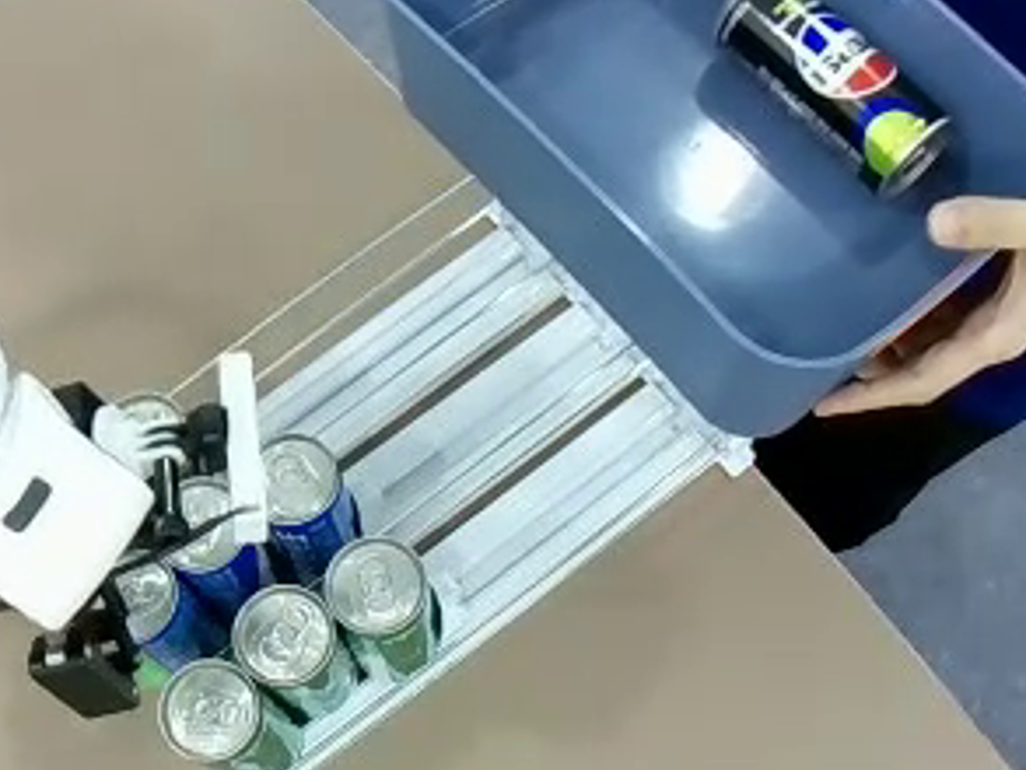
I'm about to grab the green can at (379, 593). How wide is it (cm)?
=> 4.7 centimetres, roughly.
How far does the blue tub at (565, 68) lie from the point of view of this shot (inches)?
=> Approximately 24.4 inches.
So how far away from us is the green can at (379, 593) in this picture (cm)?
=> That's 62.9 centimetres.
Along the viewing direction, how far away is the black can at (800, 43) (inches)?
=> The black can at (800, 43) sits about 21.7 inches away.
